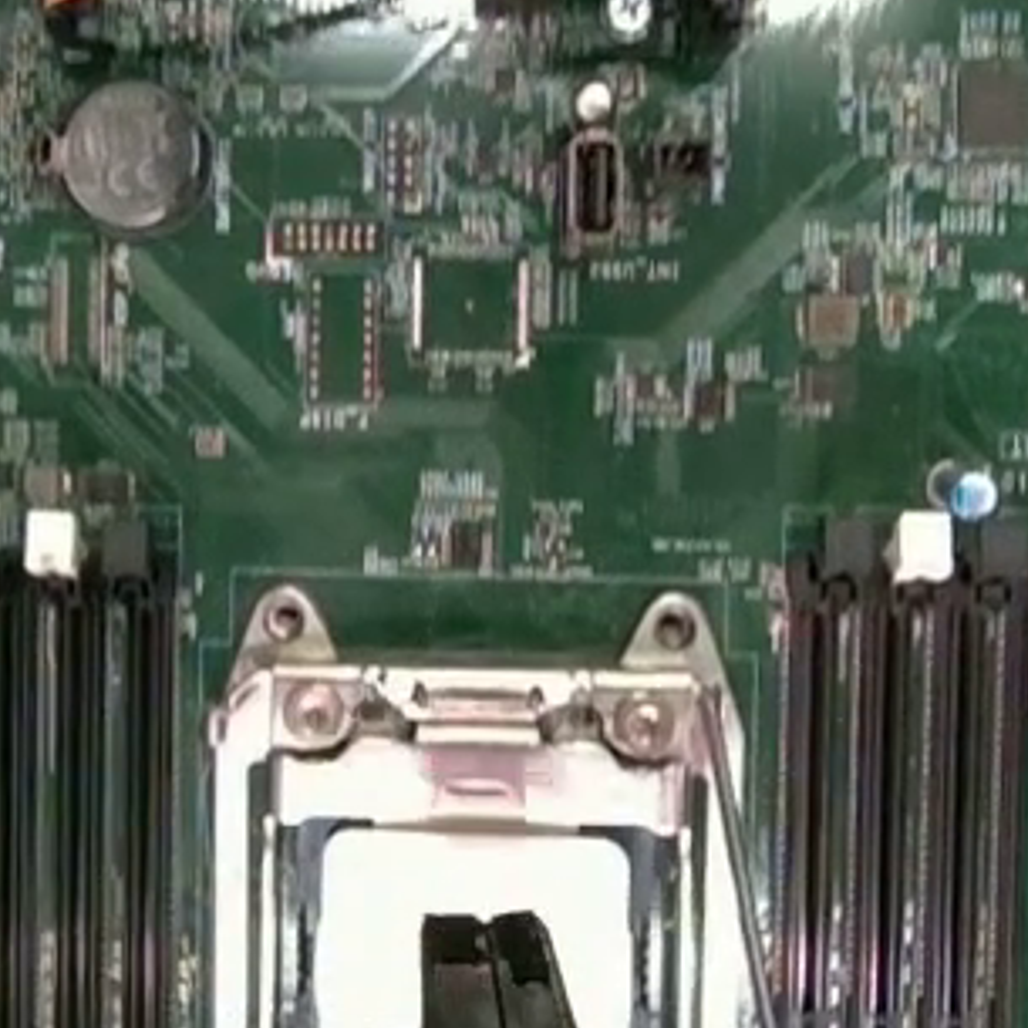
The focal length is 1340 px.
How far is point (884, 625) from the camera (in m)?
0.185
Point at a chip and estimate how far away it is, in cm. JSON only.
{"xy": [992, 99], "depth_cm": 18.8}
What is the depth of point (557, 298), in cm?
19.2
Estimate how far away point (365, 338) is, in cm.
19.4
